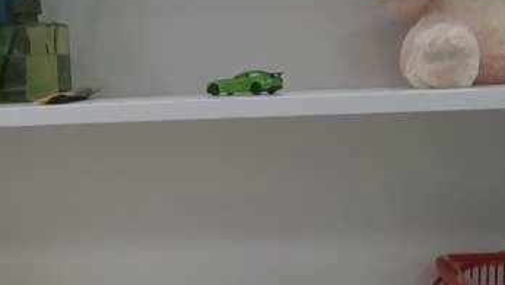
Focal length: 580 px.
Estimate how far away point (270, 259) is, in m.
0.802
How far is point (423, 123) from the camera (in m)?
0.753
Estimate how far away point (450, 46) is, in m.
0.540
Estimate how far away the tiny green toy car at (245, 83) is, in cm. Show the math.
Physical size ≈ 7.7 cm
Endpoints: (209, 83), (282, 83)
Size in pixels = 282 − 209 = 73 px
Depth = focal length × physical size ÷ size in pixels = 580 × 7.7 ÷ 73 = 61.2 cm
